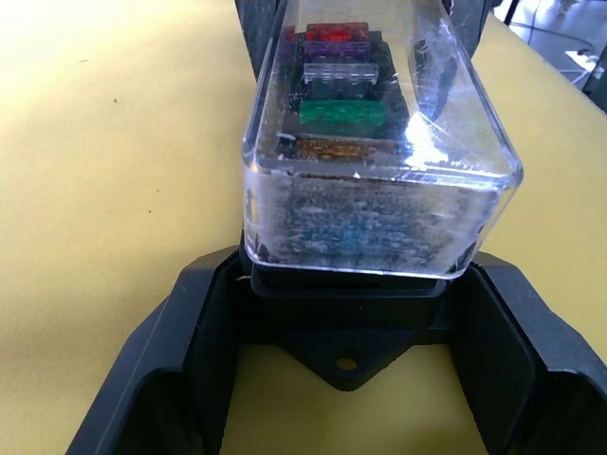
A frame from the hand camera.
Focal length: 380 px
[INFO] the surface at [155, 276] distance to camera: 4.0 inches
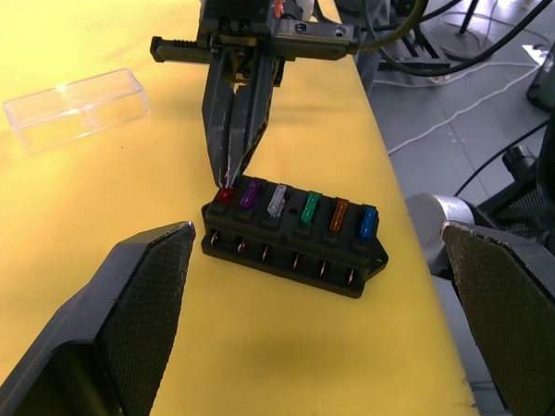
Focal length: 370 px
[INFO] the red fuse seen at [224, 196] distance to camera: 7.7 inches
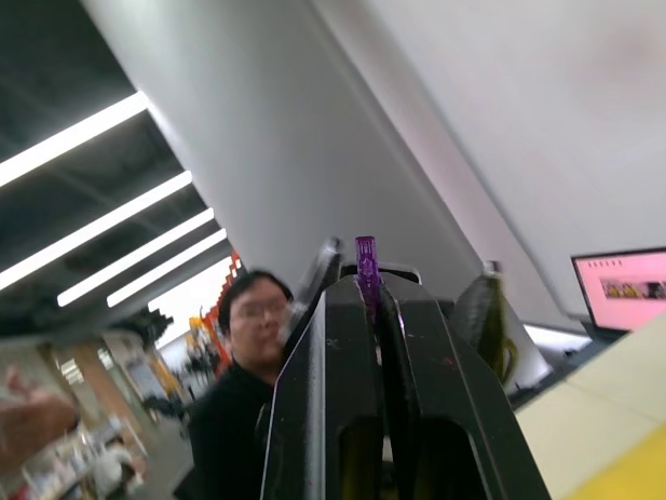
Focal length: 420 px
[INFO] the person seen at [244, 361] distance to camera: 36.4 inches
